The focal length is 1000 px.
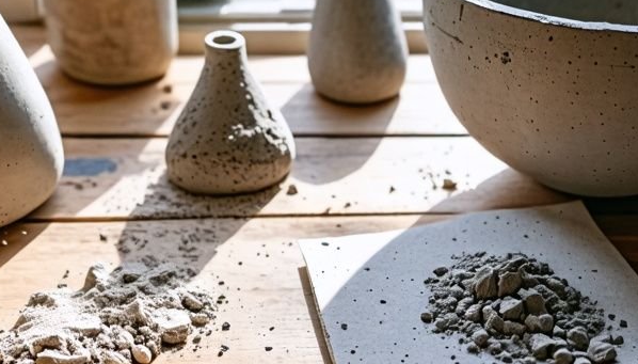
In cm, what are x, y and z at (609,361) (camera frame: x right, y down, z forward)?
(19, 11, 65)

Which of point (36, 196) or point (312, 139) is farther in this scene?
point (312, 139)

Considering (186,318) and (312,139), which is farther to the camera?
(312,139)

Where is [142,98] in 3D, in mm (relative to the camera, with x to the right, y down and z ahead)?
(-181, -86, 1031)

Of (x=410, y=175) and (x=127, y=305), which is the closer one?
(x=127, y=305)

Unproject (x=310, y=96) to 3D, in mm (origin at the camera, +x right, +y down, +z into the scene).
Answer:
(-8, -89, 1040)

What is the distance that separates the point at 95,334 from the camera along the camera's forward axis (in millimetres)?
685

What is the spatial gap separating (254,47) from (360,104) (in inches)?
7.4

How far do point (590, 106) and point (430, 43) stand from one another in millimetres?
151

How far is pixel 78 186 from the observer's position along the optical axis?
0.87m

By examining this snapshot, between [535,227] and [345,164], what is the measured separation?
196 millimetres

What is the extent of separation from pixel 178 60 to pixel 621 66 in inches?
22.9

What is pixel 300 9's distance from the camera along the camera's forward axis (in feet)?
3.85

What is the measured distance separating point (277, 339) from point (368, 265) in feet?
0.33

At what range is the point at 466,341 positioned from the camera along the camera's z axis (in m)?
0.68

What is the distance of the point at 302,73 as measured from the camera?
3.60ft

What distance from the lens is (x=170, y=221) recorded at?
0.83 meters

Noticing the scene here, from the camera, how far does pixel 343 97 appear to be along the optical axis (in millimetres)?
1014

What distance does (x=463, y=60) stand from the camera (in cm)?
75

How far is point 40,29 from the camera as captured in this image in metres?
1.17

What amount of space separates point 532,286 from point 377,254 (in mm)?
122
